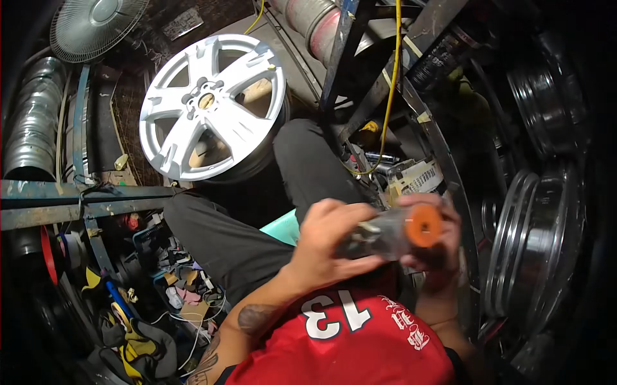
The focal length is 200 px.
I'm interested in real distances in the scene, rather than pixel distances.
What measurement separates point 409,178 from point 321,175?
42.5 centimetres

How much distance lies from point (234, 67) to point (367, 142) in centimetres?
64.6

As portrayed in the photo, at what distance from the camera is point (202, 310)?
72.9 cm

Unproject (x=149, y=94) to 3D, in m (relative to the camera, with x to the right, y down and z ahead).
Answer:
(-0.522, -0.331, 0.477)

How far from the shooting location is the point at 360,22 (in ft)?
0.955

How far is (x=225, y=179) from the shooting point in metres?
0.627

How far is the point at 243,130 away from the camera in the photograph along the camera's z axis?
0.456 meters

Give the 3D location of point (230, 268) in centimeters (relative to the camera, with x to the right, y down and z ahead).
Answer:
(-15.5, 17.8, 39.8)

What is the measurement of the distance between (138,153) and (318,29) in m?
0.972

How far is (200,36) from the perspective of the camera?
0.906 m

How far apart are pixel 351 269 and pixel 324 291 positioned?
0.167m

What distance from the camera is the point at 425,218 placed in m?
0.137

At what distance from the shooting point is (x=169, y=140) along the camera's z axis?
463 millimetres

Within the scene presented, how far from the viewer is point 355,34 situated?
1.117ft

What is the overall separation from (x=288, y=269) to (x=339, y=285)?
0.488 feet

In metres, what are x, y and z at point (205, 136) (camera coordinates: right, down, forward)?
(-0.352, -0.199, 0.664)

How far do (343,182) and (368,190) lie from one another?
59.9cm

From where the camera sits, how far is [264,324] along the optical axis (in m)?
0.300
